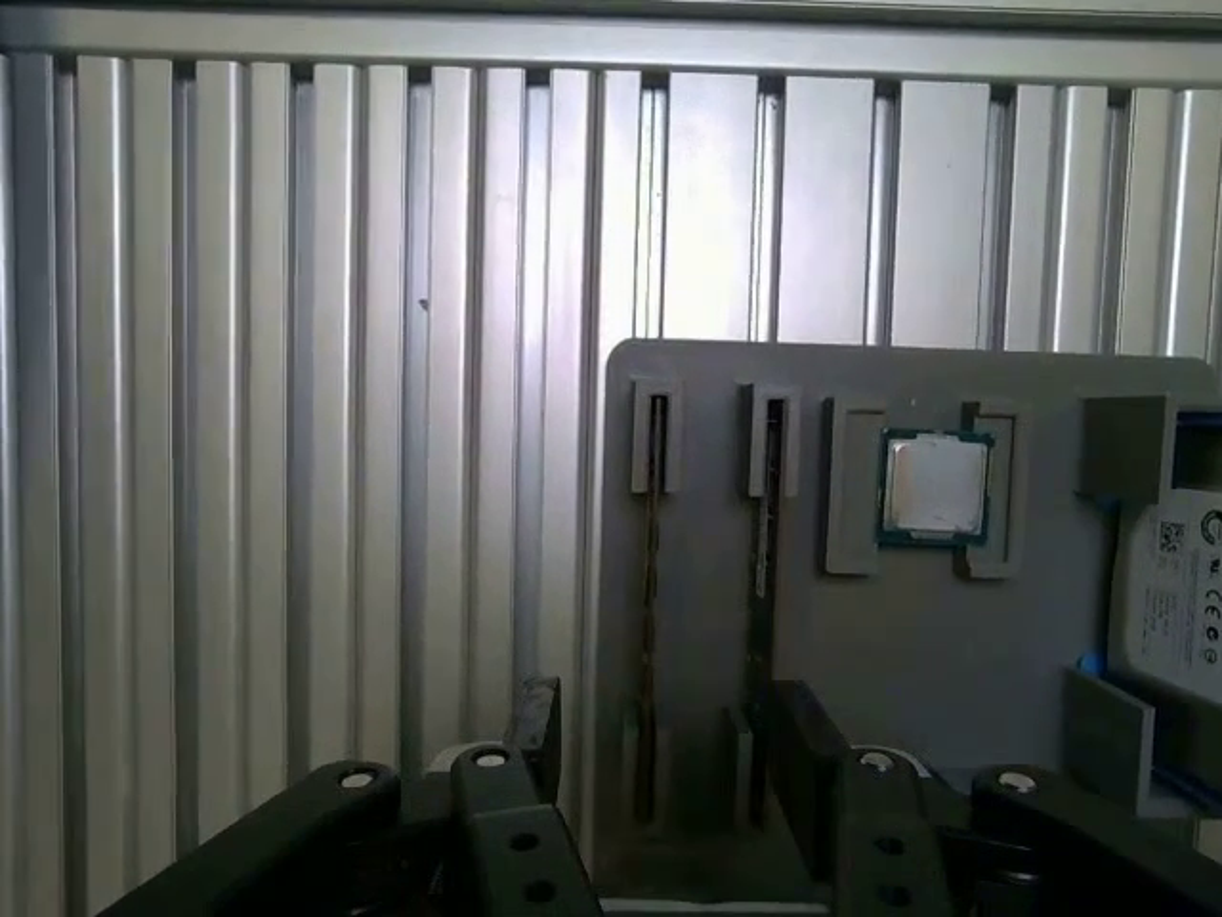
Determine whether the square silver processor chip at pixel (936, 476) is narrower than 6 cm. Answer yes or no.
yes

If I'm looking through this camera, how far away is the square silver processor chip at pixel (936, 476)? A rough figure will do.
24 cm

